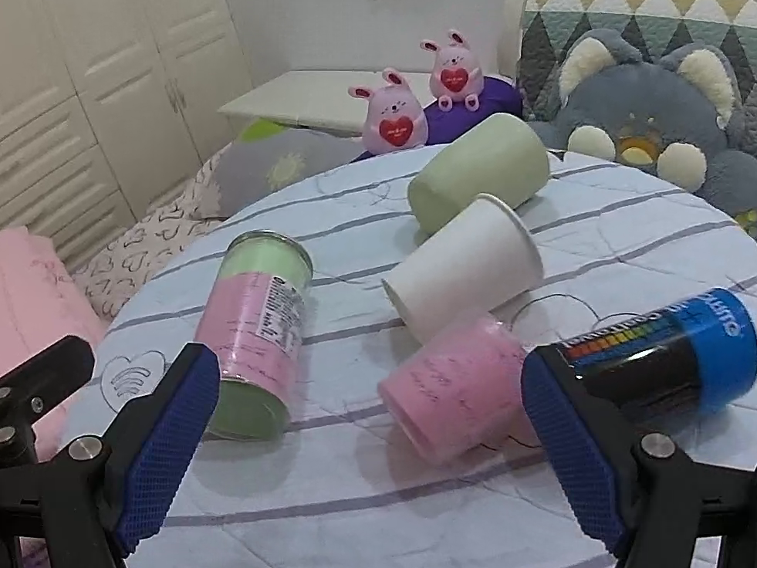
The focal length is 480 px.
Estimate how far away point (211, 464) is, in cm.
25.8
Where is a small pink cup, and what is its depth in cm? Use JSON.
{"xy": [455, 394], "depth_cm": 21.4}
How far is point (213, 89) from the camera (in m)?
2.038
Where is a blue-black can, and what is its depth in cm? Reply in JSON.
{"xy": [691, 353], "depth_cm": 18.4}
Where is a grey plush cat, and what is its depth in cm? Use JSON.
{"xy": [670, 119], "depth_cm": 71.7}
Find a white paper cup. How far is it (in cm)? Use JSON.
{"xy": [481, 258], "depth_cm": 28.6}
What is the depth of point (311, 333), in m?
0.339
